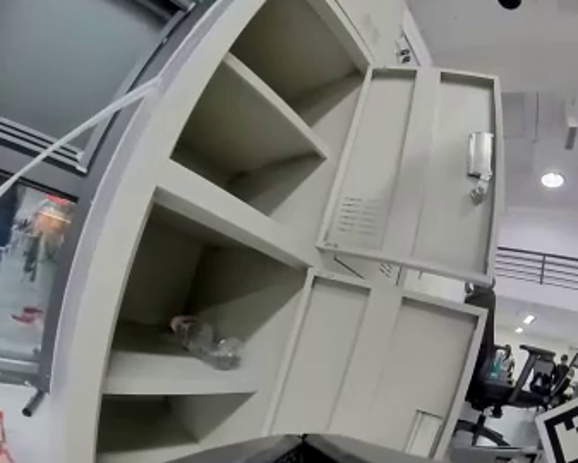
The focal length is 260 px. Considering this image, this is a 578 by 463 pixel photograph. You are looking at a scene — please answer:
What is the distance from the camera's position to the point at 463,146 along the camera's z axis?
394mm

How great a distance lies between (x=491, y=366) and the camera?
117.7 centimetres

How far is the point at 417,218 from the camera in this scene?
14.56 inches

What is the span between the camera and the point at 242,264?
54.1 centimetres

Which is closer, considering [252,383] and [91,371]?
[91,371]

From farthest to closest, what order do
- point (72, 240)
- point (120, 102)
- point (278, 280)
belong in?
point (72, 240) > point (120, 102) > point (278, 280)

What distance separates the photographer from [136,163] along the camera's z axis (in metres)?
0.226

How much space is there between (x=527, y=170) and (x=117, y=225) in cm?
681.3

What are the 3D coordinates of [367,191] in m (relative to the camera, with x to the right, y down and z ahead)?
(0.128, -0.069, 0.427)

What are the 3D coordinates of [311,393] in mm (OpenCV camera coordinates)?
(32, 239, 333)

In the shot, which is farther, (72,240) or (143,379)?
(72,240)

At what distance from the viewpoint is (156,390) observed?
0.269 meters

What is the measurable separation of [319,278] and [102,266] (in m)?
0.292

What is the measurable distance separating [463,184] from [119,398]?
891 millimetres

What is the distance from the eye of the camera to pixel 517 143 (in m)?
4.086

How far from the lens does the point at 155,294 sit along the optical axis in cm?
60.0

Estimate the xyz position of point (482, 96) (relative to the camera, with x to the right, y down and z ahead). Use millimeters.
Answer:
(353, -276, 418)

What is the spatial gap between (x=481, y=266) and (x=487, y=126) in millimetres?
263

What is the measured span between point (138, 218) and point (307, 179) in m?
0.355

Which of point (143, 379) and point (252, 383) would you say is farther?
point (252, 383)

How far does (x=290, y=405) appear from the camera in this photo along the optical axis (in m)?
0.340

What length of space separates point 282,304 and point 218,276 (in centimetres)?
21.3

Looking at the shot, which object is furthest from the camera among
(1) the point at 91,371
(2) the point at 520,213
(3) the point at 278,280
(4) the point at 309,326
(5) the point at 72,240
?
(2) the point at 520,213
